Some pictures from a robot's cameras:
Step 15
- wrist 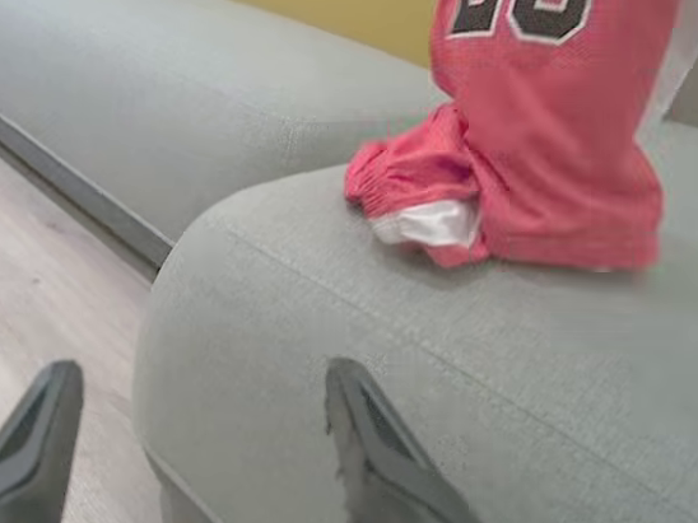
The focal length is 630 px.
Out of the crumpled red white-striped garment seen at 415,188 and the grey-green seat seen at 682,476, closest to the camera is the grey-green seat.
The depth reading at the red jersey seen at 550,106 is 41.2cm.
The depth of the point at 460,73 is 43.6cm.
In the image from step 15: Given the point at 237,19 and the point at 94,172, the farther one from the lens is the point at 237,19.
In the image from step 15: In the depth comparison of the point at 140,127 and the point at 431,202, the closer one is the point at 431,202.
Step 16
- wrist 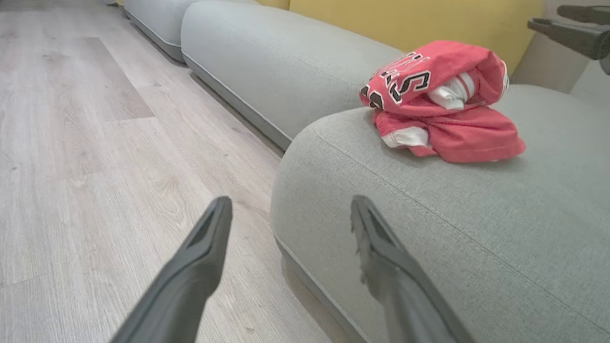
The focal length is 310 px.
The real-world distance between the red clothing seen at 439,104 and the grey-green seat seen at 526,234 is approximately 19.1cm.
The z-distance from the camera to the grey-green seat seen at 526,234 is 34.2cm.
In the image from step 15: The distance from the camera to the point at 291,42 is 106.4cm.
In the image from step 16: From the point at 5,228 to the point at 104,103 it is 69.5cm.
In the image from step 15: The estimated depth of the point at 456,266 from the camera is 44.4cm.
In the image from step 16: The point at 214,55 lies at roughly 124.6cm from the camera.
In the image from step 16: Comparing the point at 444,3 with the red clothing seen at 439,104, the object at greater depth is the point at 444,3.
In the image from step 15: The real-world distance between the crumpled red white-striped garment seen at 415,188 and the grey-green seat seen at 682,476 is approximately 21.6cm.
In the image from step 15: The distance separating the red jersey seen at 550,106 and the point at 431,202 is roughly 8.9cm.
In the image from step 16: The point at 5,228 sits 61.8cm from the camera.
